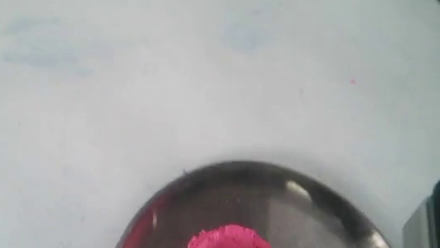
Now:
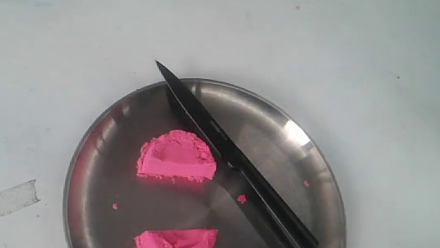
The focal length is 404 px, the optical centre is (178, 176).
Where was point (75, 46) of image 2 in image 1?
[117, 121]
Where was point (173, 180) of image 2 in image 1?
out of view
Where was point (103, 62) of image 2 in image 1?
[147, 139]
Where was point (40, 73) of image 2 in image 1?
[78, 151]
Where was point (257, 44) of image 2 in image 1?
[314, 123]
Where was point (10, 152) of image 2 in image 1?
[37, 247]
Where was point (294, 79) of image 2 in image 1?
[357, 164]
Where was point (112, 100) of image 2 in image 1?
[157, 185]
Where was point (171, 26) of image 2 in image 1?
[221, 101]
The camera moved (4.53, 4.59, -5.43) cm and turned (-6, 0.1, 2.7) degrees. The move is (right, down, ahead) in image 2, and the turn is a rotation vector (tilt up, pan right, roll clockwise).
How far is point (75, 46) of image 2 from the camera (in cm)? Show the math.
Same point in image 1: (117, 121)
Lens distortion: small
With the camera's turn undone = (117, 121) rotated by (6, -0.1, -2.7) degrees = (111, 80)
Disparity in x = 111 - 75 = 36 px
Pixels from centre = 111 - 178 = -67 px
Depth = (focal length * move right - pixels from centre * move ahead) / disparity = (404 * 4.53 - (-67) * (-5.43)) / 36 = (1830.12 - 363.81) / 36 = 1466.31 / 36 = 40.7 cm
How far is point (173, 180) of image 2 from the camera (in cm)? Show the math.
Same point in image 1: out of view, so can't triangulate
Depth ~ 37.7 cm
